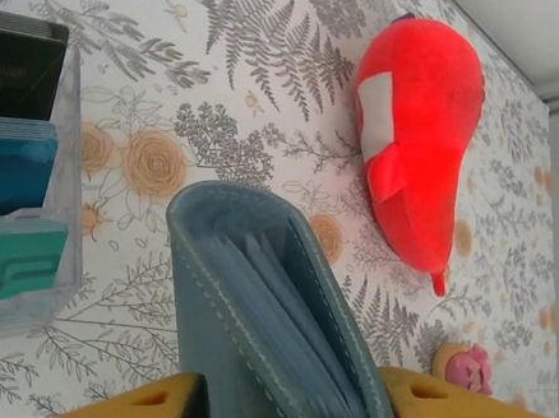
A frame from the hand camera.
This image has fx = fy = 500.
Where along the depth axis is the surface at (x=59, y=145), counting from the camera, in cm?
20.5

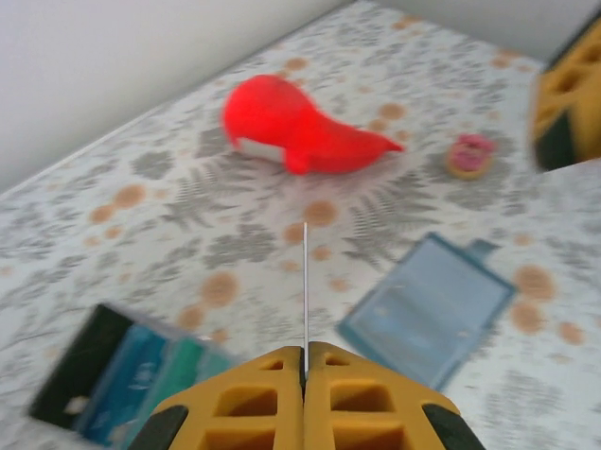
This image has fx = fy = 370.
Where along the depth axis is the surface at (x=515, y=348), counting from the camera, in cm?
34.3

